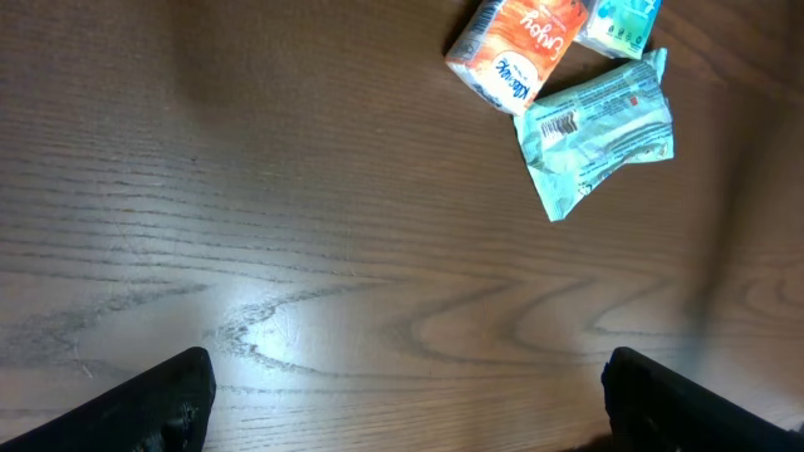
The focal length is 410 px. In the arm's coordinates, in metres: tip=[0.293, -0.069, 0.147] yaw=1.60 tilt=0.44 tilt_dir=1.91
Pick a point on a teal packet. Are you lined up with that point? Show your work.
Teal packet: pixel (596, 127)
Going straight down, the gripper lands at: (290, 203)
Gap right in the image ≈ 0.188 m
Gap up in the image ≈ 0.042 m
Image right, in the arm's axes = (cos(yaw), sin(yaw)) = (cos(1.60), sin(1.60)) = (-0.029, 1.000)
Image up, in the arm's axes = (-sin(yaw), cos(yaw)) = (-1.000, -0.029)
Move = gap right × image right + gap up × image up = 0.188 × (-0.029, 1.000) + 0.042 × (-1.000, -0.029) = (-0.047, 0.187) m
Goal = tip + move = (0.293, -0.069) + (-0.047, 0.187) = (0.246, 0.118) m
Distance to move = √((-0.047)² + 0.187²) = 0.193 m
Lined up (within 0.02 m)? 0.193 ≥ 0.02, so no
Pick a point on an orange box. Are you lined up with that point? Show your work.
Orange box: pixel (511, 44)
Going straight down, the gripper lands at: (290, 203)
Gap right in the image ≈ 0.117 m
Gap up in the image ≈ 0.087 m
Image right, in the arm's axes = (cos(yaw), sin(yaw)) = (cos(1.60), sin(1.60)) = (-0.029, 1.000)
Image up, in the arm's axes = (-sin(yaw), cos(yaw)) = (-1.000, -0.029)
Move = gap right × image right + gap up × image up = 0.117 × (-0.029, 1.000) + 0.087 × (-1.000, -0.029) = (-0.090, 0.114) m
Goal = tip + move = (0.293, -0.069) + (-0.090, 0.114) = (0.203, 0.045) m
Distance to move = √((-0.090)² + 0.114²) = 0.145 m
Lined up (within 0.02 m)? 0.145 ≥ 0.02, so no
